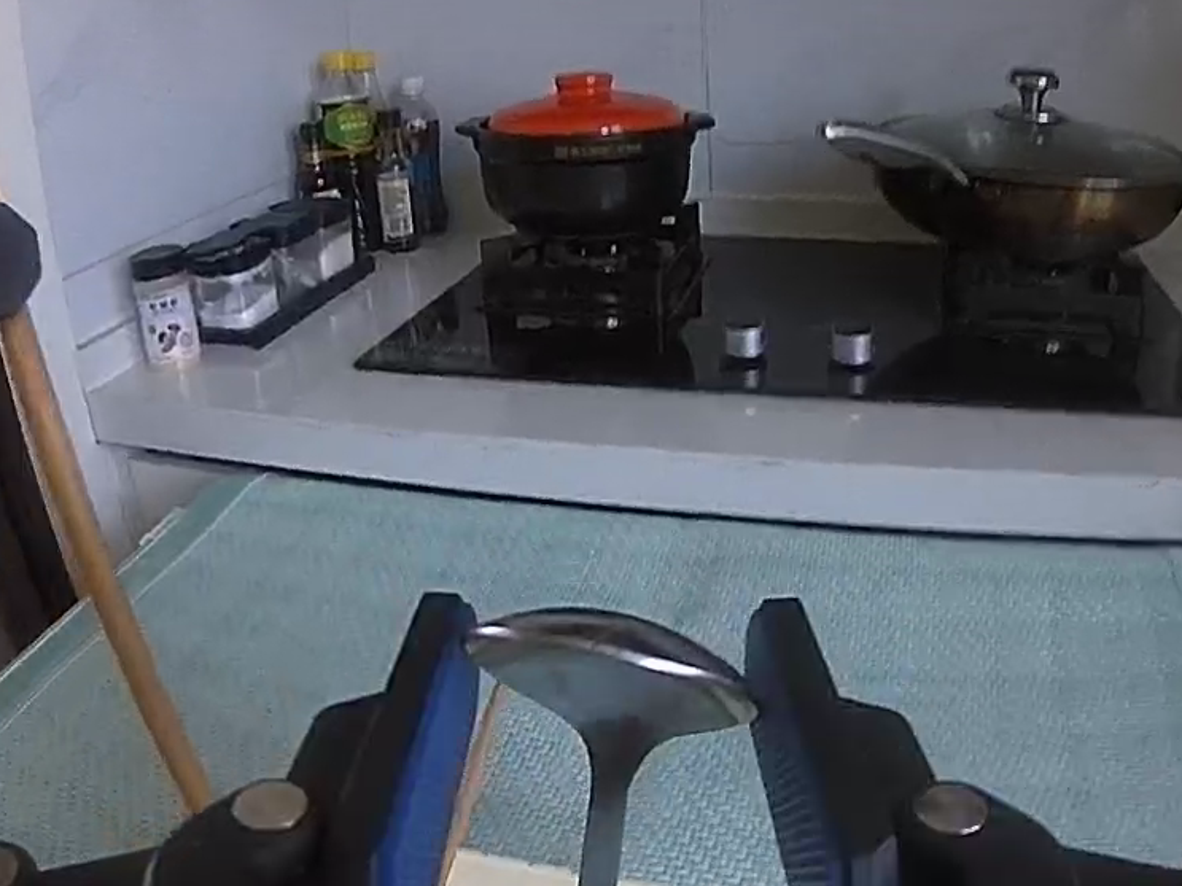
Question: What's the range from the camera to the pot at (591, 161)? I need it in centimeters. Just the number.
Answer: 86.9

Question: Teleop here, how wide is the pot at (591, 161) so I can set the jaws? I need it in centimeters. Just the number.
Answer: 20.1

